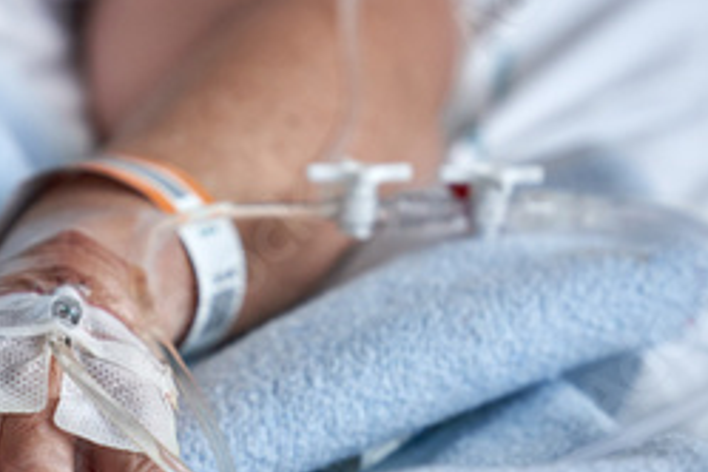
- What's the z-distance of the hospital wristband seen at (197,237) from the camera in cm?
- roughly 58.6 centimetres
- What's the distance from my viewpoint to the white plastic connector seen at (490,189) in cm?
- roughly 60.2 centimetres
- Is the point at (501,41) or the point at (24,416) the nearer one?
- the point at (24,416)
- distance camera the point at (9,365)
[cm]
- roughly 50.1 centimetres
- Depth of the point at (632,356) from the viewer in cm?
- roughly 57.1 centimetres
